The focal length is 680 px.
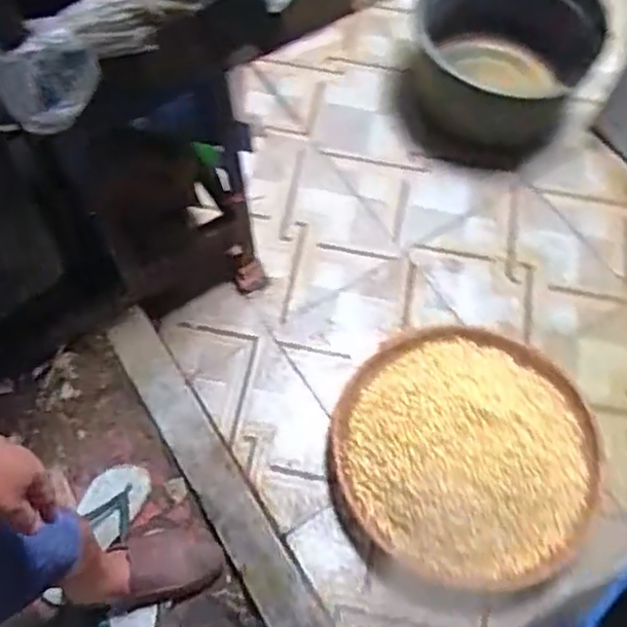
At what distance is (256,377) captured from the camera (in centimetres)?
157.2

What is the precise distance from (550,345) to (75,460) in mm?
1125

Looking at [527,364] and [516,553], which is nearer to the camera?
[516,553]

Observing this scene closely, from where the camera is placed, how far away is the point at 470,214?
68.04 inches

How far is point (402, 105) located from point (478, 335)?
0.71 m

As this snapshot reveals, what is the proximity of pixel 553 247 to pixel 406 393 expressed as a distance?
551mm

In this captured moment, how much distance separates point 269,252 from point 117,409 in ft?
1.84

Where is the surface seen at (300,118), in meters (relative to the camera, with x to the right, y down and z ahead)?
(-0.037, -0.546, 1.877)

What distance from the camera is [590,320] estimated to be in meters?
1.66

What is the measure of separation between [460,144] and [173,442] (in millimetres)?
1146

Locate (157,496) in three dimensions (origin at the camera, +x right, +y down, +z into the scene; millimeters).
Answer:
(-301, 351, 1312)

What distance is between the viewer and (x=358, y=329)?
163.8cm

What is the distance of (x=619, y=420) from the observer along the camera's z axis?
1574 millimetres

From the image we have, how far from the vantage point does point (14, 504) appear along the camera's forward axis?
596mm

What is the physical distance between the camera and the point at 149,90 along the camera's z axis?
1.01m

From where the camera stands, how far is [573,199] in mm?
1787

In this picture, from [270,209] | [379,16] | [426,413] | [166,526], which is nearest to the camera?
[166,526]

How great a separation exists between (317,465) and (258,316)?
384 mm

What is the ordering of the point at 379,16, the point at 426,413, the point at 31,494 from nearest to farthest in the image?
1. the point at 31,494
2. the point at 426,413
3. the point at 379,16

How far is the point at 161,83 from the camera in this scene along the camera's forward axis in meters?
1.00

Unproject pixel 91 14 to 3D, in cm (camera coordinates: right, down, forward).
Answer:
(-27.0, -36.4, 80.1)

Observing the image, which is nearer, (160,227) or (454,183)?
(160,227)

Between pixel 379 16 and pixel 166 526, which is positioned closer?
pixel 166 526
